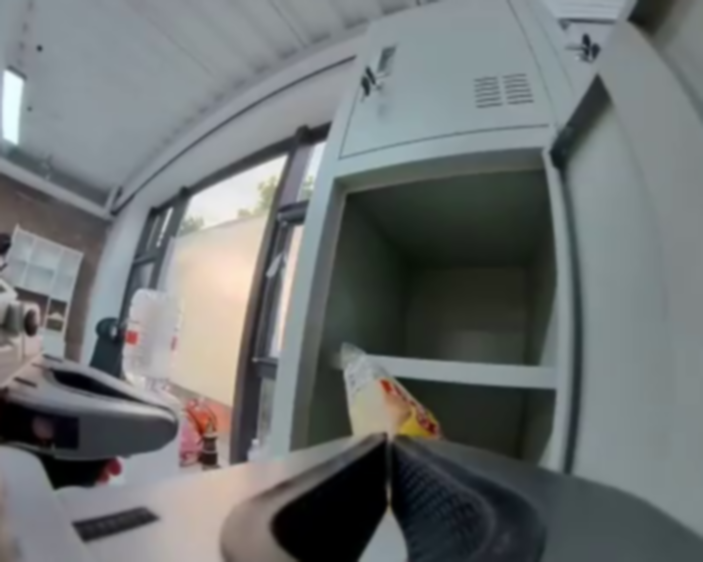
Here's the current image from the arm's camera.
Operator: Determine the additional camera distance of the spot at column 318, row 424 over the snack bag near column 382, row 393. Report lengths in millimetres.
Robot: 154
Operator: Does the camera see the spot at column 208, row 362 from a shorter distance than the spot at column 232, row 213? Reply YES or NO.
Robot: YES
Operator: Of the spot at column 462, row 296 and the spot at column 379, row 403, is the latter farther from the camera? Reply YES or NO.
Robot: NO
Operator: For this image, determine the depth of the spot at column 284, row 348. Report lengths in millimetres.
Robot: 278
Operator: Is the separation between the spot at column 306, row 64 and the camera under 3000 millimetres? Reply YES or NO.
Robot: YES
